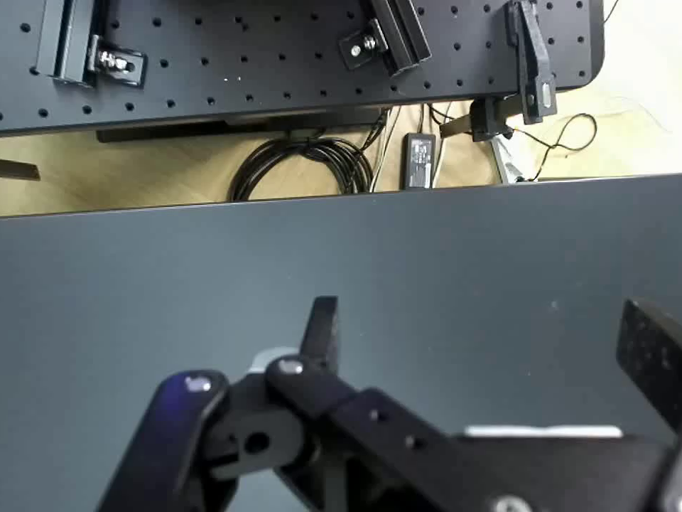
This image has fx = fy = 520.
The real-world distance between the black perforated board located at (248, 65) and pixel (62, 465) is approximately 0.372 m.
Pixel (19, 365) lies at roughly 0.440 m from the camera.
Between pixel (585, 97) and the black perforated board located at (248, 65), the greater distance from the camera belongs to pixel (585, 97).
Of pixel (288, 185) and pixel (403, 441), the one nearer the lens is pixel (403, 441).
